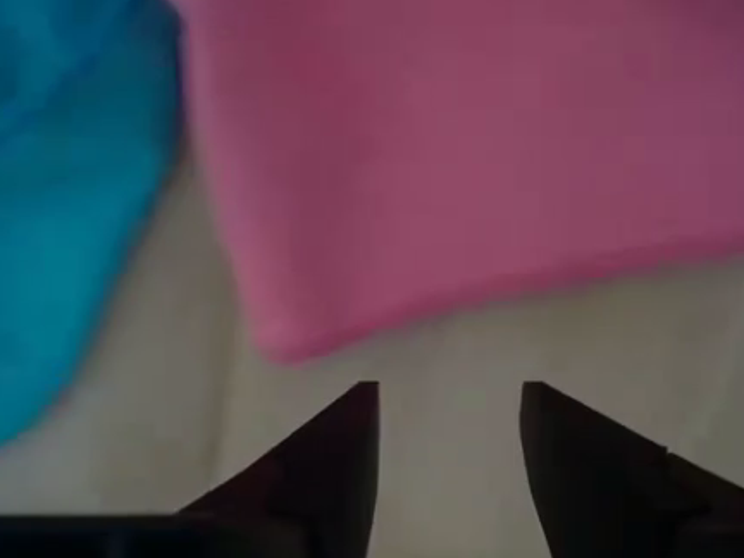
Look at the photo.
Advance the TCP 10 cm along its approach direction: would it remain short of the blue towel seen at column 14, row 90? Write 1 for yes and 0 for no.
0

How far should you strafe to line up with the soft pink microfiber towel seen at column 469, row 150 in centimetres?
0.6 cm to the right.

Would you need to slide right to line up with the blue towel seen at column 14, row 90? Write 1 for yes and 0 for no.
0

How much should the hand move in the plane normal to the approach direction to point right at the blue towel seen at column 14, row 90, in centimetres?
11.5 cm to the left, 6.1 cm up.

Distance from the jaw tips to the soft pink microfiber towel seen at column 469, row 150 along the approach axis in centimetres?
5.5 cm.

